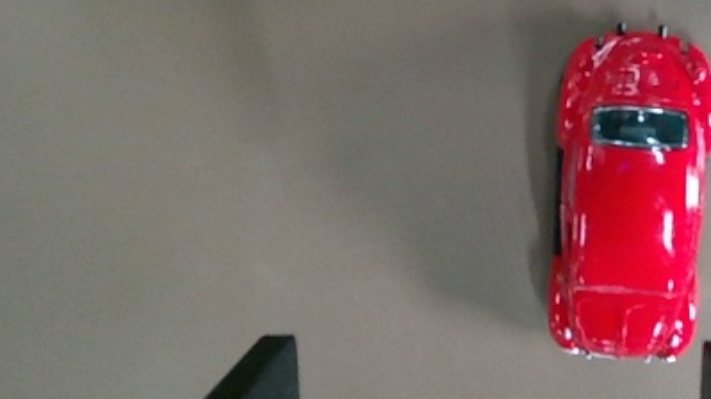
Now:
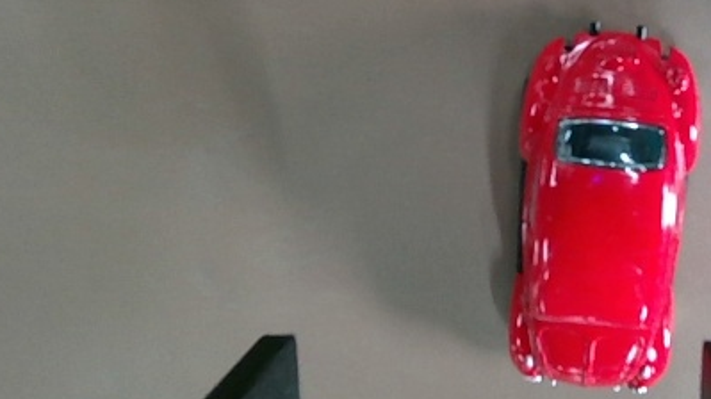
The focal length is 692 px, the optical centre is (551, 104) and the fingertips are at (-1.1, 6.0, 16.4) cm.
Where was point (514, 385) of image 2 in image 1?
[551, 361]
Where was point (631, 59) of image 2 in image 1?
[654, 54]
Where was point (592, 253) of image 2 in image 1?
[625, 227]
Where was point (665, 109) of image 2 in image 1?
[686, 97]
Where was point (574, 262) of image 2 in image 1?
[609, 236]
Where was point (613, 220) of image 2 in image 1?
[642, 196]
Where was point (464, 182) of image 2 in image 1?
[504, 174]
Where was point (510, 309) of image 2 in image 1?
[548, 289]
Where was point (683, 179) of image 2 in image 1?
[704, 160]
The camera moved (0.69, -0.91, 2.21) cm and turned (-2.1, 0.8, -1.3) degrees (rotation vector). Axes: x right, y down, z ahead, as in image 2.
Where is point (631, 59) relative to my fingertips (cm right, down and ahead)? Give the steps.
Same point in image 1: (654, 54)
Lens distortion: small
With the camera's turn undone = (654, 54) rotated by (2.1, -0.8, 1.3) degrees = (646, 31)
Shift in y = 31 - 59 = -28 px
Pixels from centre = 31 - 104 = -73 px
Depth = (focal length × move down - pixels from centre × move ahead) / shift = (692 × (-0.91) - (-73) × 2.21) / (-28) = (-629.72 - (-161.33)) / (-28) = -468.39 / (-28) = 16.7 cm
Right of the camera = (x - centre x) × depth / focal length = (631 - 551) × 16.7 / 692 = 1.9 cm
Down from the camera = (y - centre y) × depth / focal length = (59 - 104) × 16.7 / 692 = -1.1 cm
Offset = (right, down, depth) - fingertips = (1.9, -1.1, 16.7) - (-1.1, 6.0, 16.4) = (3.0, -7.1, 0.3) cm
Between the fingers? no
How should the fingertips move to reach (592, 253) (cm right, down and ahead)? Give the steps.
Same point in image 1: (625, 227)
Lens distortion: small
With the camera's turn undone = (625, 227) rotated by (2.1, -0.8, 1.3) degrees = (612, 202)
Shift in y = 202 - 253 = -51 px
Pixels from centre = 202 - 104 = 98 px
Depth = (focal length × move down - pixels from centre × move ahead) / shift = (692 × (-0.91) - 98 × 2.21) / (-51) = (-629.72 - 216.58) / (-51) = -846.3 / (-51) = 16.6 cm
Right of the camera = (x - centre x) × depth / focal length = (592 - 551) × 16.6 / 692 = 1.0 cm
Down from the camera = (y - centre y) × depth / focal length = (253 - 104) × 16.6 / 692 = 3.6 cm
Offset = (right, down, depth) - fingertips = (1.0, 3.6, 16.6) - (-1.1, 6.0, 16.4) = (2.1, -2.4, 0.2) cm
Between the fingers? no
